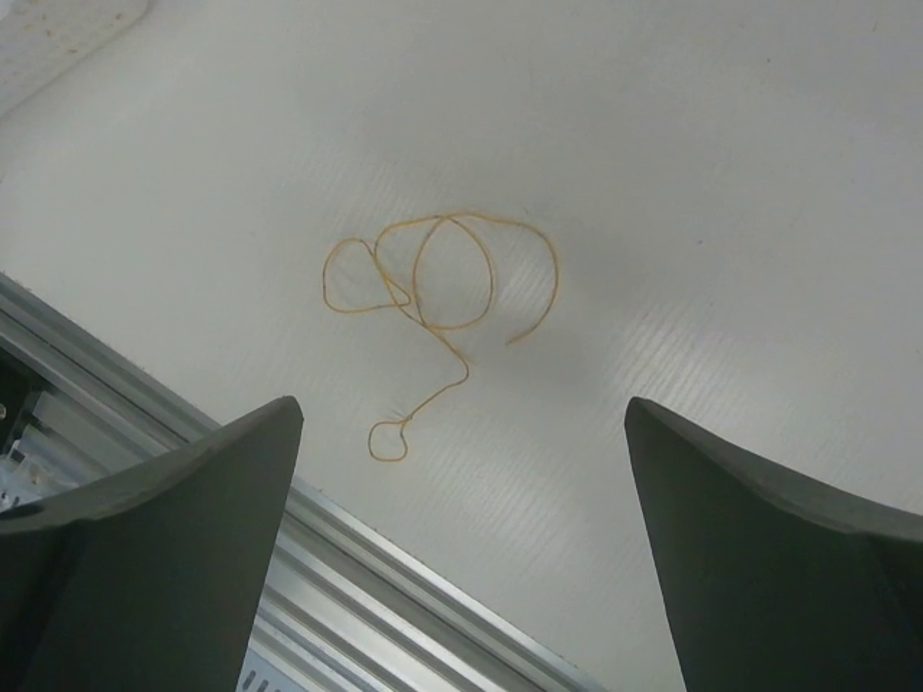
(1) is the white basket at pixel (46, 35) more right than the gripper fingers
Solution: nope
(2) What forward advance puts the fingertips level with the white basket? [metres]
Solution: approx. 0.310 m
